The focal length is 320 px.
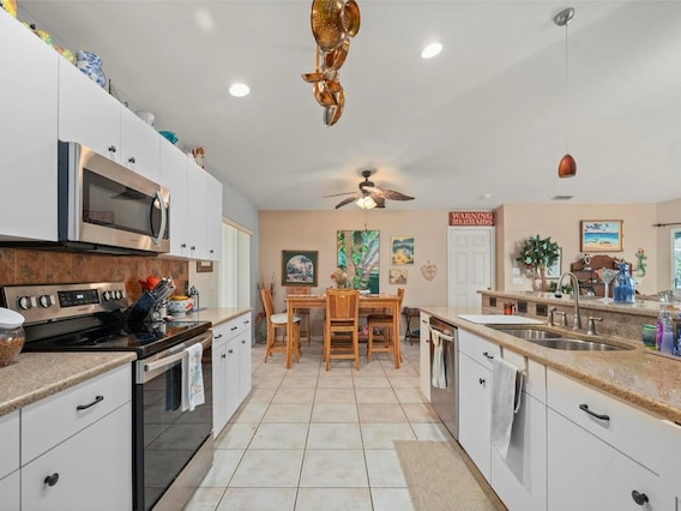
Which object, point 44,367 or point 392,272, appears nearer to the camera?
point 44,367

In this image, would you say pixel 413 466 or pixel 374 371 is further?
pixel 374 371

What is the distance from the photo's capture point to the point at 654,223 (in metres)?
5.64

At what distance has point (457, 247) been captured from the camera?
586 cm

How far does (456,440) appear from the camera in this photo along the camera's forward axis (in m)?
2.24

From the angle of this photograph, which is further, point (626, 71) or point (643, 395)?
point (626, 71)

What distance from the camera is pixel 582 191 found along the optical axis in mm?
5051

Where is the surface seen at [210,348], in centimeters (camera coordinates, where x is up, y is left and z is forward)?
(-58, 81, 194)

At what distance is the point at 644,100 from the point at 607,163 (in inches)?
60.4

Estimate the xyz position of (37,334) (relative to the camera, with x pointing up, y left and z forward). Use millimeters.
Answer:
(-348, 1344, 1366)

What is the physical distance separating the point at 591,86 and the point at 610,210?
4.22 meters

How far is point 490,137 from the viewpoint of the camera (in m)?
3.29

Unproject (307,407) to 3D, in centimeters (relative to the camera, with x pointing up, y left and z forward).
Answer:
(-136, 30, 283)

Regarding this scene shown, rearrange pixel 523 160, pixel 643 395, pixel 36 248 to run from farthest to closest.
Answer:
pixel 523 160
pixel 36 248
pixel 643 395

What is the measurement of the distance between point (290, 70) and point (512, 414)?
234 centimetres

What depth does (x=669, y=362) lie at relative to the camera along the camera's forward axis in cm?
123

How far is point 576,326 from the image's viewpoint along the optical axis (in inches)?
74.8

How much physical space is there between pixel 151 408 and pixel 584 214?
682 centimetres

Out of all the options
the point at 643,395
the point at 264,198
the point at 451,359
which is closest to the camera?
the point at 643,395

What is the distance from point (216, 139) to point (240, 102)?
2.32 feet

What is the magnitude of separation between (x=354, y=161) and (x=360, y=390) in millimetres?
2531

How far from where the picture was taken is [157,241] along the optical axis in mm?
1800

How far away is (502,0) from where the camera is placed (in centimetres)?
165
